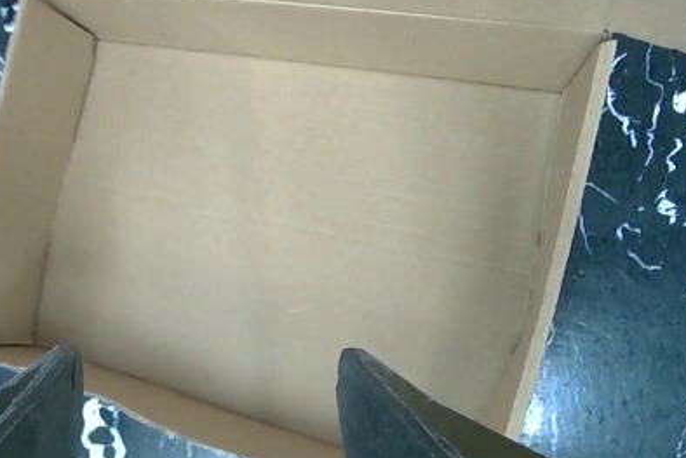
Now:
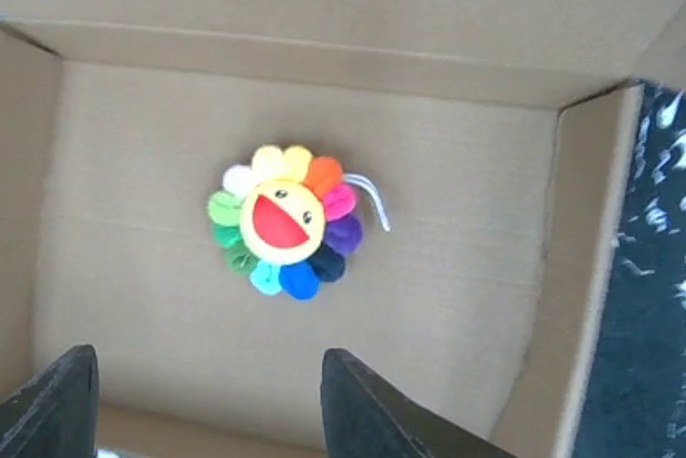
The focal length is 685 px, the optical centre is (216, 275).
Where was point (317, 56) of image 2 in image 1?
[308, 23]
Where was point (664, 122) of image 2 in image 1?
[678, 108]
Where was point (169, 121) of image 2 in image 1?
[186, 97]
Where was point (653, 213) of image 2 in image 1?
[662, 204]
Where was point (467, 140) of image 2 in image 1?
[466, 122]
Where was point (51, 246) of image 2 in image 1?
[70, 209]
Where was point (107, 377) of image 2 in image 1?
[103, 337]
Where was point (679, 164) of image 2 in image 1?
out of view
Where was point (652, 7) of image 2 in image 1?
out of view
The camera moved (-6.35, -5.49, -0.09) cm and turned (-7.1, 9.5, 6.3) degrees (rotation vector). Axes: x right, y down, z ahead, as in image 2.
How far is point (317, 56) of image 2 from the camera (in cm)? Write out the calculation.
Same point in image 1: (308, 23)
Lens distortion: small
Corrected for the turn = (308, 23) rotated by (7.1, -9.5, -6.3) degrees = (161, -80)
Disparity in x = 161 - 317 = -156 px
Pixels from centre = 161 - 216 = -55 px
Depth = (focal length · move right - pixels from centre · move ahead) / disparity = (685 · (-6.35) - (-55) · (-0.09)) / (-156) = (-4349.75 - 4.95) / (-156) = -4354.7 / (-156) = 27.9 cm
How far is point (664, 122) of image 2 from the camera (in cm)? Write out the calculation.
Same point in image 1: (678, 108)
Lens distortion: too large to triangulate
Depth ≈ 29.5 cm
